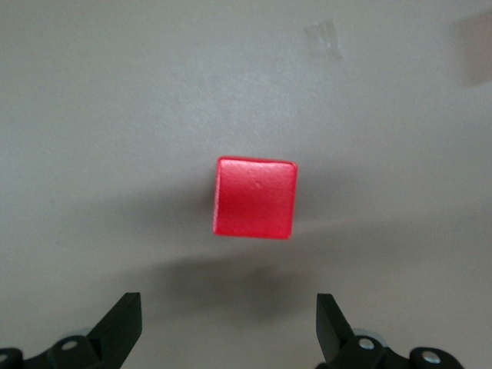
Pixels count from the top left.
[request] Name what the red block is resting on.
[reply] A plain grey surface
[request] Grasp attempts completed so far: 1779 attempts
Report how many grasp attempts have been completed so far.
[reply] 1779 attempts
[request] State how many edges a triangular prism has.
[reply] A triangular prism has nine edges.
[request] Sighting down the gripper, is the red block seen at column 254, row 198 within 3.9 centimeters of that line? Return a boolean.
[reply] False
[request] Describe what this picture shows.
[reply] A red block sits on a plain grey surface, with two black gripper fingers reaching in from the bottom corners and a faint piece of clear tape near the top.
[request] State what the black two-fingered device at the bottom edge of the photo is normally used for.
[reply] It is normally used for grasping and holding objects.
